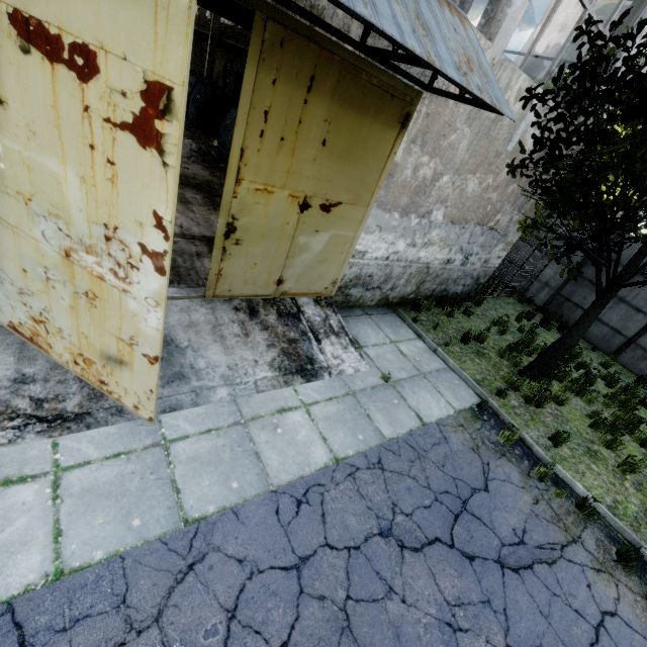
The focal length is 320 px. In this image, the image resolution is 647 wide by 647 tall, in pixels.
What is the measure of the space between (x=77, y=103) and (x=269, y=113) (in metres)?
2.64

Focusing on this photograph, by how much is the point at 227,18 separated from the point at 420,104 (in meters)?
3.44

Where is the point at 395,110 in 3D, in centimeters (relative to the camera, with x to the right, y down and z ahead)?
(114, -335, 510)

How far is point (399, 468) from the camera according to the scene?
15.6ft

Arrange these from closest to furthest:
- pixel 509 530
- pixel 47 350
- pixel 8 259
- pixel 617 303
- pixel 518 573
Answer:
pixel 8 259 < pixel 47 350 < pixel 518 573 < pixel 509 530 < pixel 617 303

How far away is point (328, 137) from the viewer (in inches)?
190

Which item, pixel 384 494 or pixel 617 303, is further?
pixel 617 303

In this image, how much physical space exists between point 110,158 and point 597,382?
12051 mm

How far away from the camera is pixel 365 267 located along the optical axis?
23.8ft

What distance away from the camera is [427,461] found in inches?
198

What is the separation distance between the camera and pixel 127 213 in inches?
92.7

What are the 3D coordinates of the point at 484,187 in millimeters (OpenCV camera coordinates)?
(3764, -3174, 7551)

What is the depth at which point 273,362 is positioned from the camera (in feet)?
17.8

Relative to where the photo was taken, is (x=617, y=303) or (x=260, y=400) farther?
(x=617, y=303)

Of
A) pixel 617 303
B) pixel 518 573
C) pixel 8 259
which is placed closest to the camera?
pixel 8 259

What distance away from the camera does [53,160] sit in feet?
7.88

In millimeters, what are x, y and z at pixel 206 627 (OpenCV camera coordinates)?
(-999, 2599, 2768)

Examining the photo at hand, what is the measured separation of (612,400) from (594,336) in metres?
4.60

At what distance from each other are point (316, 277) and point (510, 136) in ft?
16.7

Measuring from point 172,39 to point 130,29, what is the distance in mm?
282

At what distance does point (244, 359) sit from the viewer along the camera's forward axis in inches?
205

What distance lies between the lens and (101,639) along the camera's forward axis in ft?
8.25

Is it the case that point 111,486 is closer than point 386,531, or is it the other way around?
point 111,486
